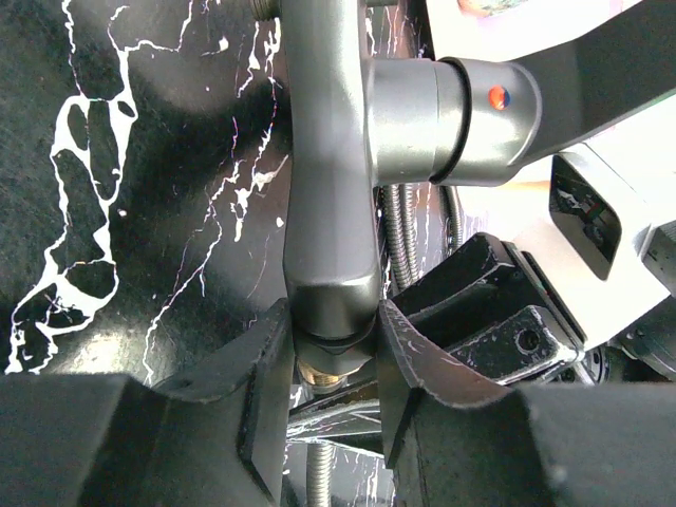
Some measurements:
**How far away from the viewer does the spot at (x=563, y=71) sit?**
approximately 16.4 cm

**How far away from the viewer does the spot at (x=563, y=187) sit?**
approximately 16.4 cm

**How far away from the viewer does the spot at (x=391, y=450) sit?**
approximately 10.7 cm

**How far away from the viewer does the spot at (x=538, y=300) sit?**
approximately 16.2 cm

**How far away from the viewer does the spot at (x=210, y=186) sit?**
approximately 18.3 cm

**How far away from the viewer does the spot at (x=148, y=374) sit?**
approximately 15.6 cm

